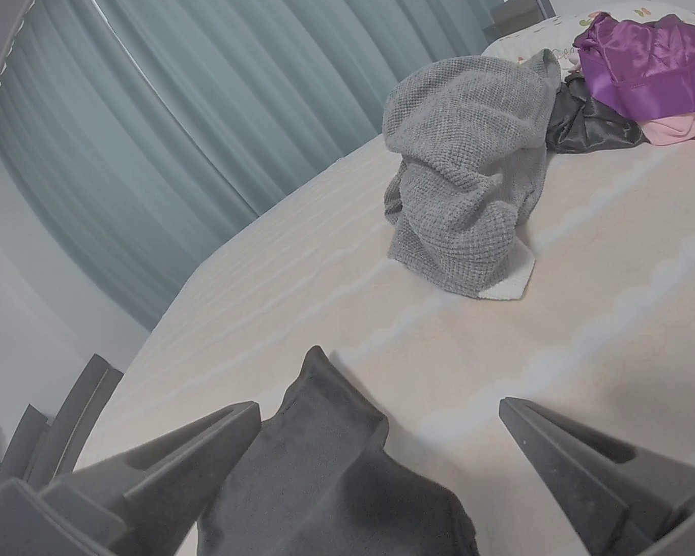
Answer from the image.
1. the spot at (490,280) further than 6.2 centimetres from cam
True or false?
true
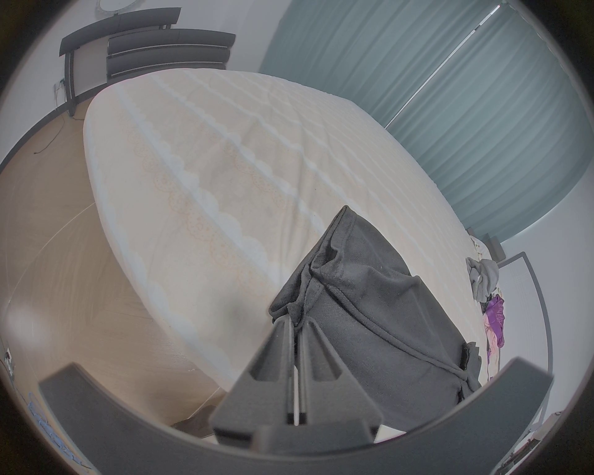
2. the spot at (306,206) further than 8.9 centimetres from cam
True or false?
true
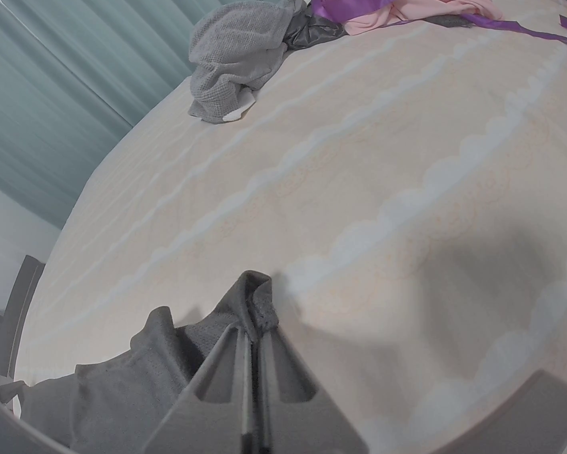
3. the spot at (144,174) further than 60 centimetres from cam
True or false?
false
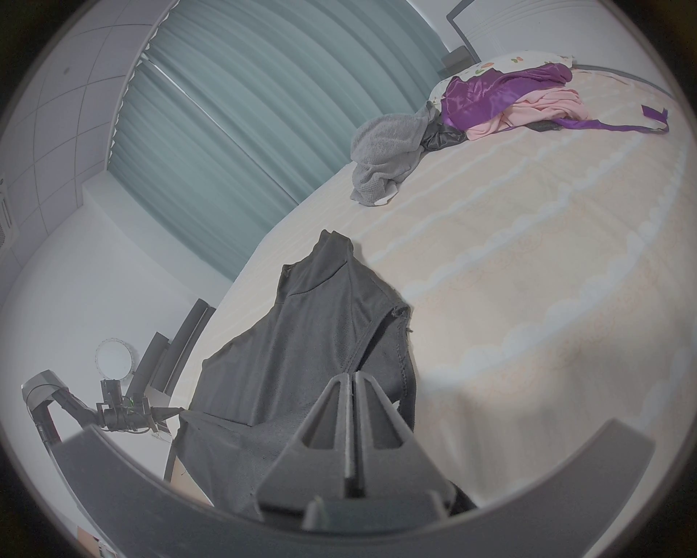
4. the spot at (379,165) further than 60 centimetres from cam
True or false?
false
